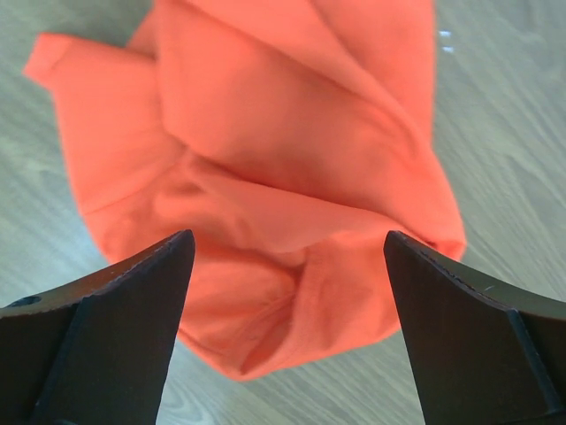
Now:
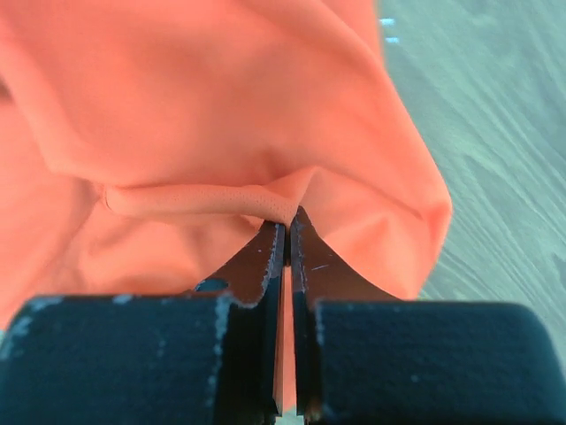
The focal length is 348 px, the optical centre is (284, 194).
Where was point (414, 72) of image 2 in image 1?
[464, 78]
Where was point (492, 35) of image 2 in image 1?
[539, 50]
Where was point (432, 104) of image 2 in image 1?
[479, 107]
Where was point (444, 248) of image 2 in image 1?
[481, 238]
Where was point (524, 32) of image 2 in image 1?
out of view
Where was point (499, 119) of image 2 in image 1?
[541, 125]
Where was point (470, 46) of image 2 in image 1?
[518, 58]
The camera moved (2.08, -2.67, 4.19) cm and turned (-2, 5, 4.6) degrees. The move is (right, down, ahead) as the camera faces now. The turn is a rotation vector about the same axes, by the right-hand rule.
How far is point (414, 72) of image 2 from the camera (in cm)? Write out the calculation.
In image 1: (464, 78)
Lens distortion: small
Without the rotation = (464, 78) rotated by (2, -5, -4.6) degrees = (419, 57)
Shift in y = 57 - 72 = -15 px
Pixels from centre = 57 - 194 = -137 px
Depth = (focal length * move down - pixels from centre * move ahead) / shift = (348 * (-2.67) - (-137) * 4.19) / (-15) = (-929.16 - (-574.03)) / (-15) = -355.13 / (-15) = 23.7 cm
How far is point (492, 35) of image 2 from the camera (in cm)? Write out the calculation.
In image 1: (539, 50)
Lens distortion: small
Without the rotation = (539, 50) rotated by (2, -5, -4.6) degrees = (487, 26)
Shift in y = 26 - 35 = -9 px, too small to triangulate
Depth by eye ≈ 25.6 cm
